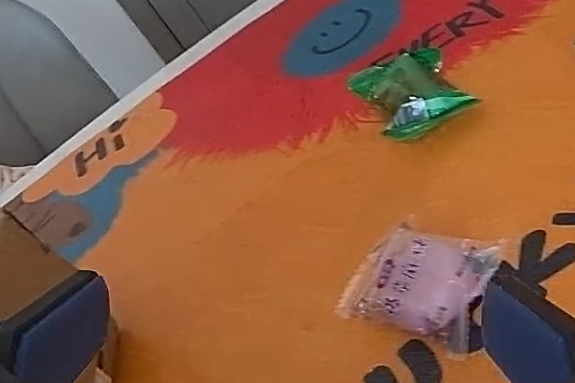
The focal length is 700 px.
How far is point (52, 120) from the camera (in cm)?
102.5
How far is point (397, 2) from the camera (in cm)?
48.7
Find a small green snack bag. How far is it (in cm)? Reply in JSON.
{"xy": [408, 87], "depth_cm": 35.4}
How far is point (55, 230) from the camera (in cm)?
50.7
